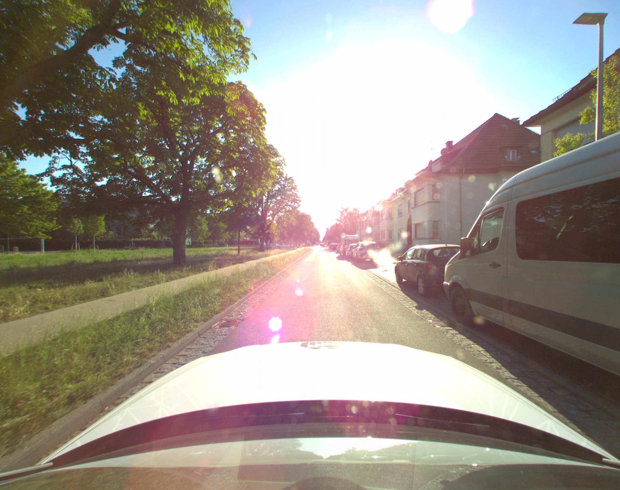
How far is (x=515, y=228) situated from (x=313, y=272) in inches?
428

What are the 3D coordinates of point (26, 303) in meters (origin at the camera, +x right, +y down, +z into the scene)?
(-6.20, 1.27, 5.90)

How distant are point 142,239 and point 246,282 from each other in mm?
60485

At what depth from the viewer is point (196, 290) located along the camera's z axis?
752cm

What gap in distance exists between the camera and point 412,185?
79.9ft

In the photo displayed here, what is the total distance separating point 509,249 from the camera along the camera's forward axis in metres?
3.53

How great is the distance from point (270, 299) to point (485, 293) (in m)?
5.06

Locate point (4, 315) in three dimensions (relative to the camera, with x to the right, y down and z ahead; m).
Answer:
(-5.97, 1.36, 5.27)

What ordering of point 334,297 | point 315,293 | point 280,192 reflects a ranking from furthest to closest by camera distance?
point 280,192 → point 315,293 → point 334,297

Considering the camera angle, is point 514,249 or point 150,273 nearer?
point 514,249

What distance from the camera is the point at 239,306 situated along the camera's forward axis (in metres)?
6.80

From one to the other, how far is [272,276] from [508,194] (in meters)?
9.58

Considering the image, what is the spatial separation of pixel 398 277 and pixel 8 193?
42052mm

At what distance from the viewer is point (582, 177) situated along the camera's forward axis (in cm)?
258

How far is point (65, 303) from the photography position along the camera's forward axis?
6339mm

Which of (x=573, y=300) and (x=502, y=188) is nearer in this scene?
(x=573, y=300)

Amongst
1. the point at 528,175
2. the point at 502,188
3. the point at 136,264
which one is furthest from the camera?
the point at 136,264

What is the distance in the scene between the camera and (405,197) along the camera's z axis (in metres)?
30.6

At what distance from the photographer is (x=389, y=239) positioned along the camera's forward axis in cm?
3627

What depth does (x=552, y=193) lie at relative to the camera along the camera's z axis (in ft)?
9.92

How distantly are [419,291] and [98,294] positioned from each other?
9.05m

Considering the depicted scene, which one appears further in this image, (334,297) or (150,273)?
(150,273)

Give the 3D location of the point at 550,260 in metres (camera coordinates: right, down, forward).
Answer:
(2.76, 0.17, 2.87)
